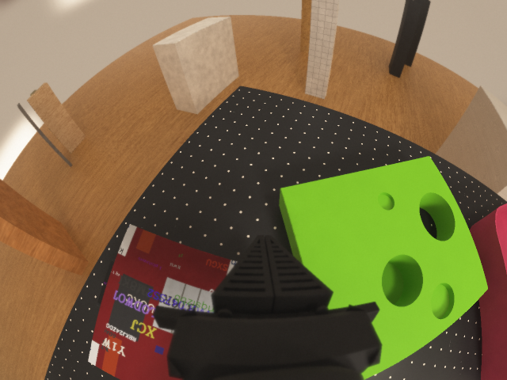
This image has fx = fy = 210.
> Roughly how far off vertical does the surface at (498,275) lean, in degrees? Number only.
0
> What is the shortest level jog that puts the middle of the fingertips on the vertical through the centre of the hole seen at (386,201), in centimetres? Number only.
10.8
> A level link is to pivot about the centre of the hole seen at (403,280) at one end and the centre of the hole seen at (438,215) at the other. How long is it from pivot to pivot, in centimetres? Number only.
7.4
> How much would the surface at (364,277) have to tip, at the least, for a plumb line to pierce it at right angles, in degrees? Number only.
0
